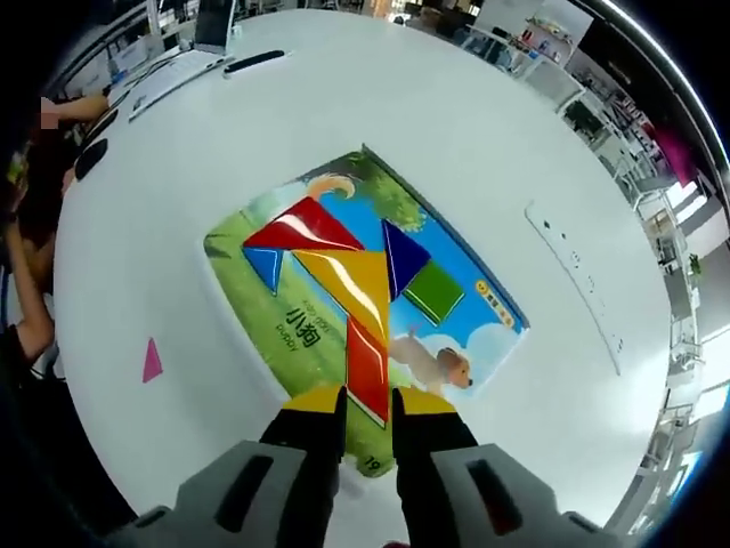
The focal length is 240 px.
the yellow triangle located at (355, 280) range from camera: 0.148m
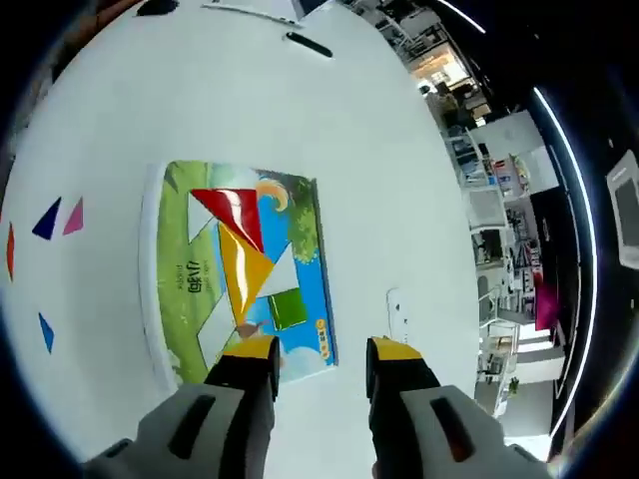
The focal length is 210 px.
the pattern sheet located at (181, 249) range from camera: 0.135m
